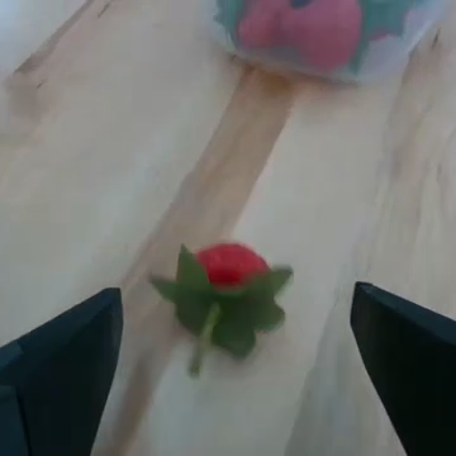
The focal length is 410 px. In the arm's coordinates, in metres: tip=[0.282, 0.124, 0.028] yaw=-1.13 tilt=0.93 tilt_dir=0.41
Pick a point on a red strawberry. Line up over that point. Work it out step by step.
Red strawberry: at (223, 279)
Where the gripper would land: (226, 333)
Gap right in the picture ≈ -0.001 m
Gap up in the picture ≈ 0.013 m
Picture right, in the arm's axes = (cos(yaw), sin(yaw)) = (cos(-1.13), sin(-1.13)) = (0.427, -0.904)
Picture up, in the arm's axes = (-sin(yaw), cos(yaw)) = (0.904, 0.427)
Move = gap right * picture right + gap up * picture up = -0.001 * (0.427, -0.904) + 0.013 * (0.904, 0.427) = (0.011, 0.006) m
Goal = tip + move = (0.282, 0.124) + (0.011, 0.006) = (0.293, 0.130) m
Length of the move = sqrt(0.011^2 + 0.006^2) = 0.013 m
Lined up before the move (within 0.02 m)? 0.013 < 0.02, so yes
